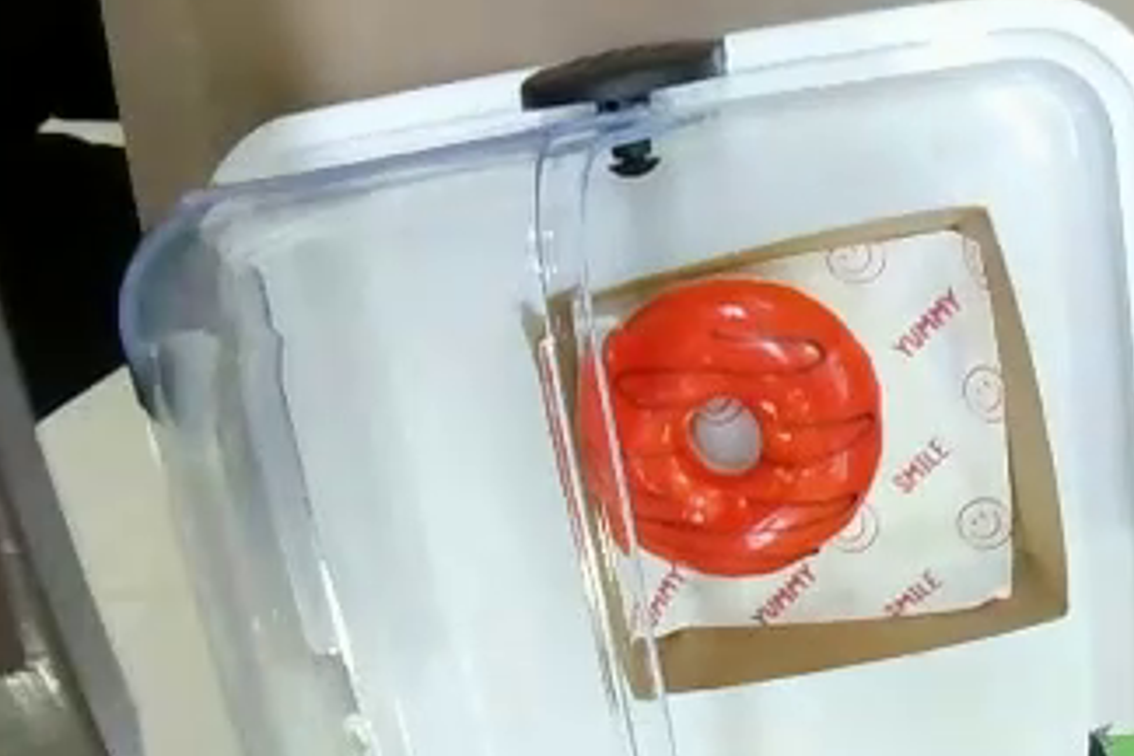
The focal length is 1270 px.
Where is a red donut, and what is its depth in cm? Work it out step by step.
Pixel: (757, 348)
Opposite edges: (579, 428), (880, 428)
Size in pixels = 880 − 579 = 301 px
Real size ≈ 9.0 cm
Distance from the camera = focal length × real size / size in pixels = 1270 × 9.0 / 301 = 38.0 cm
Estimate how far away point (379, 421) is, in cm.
41.4
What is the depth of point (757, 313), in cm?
36.6
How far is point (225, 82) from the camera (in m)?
0.399
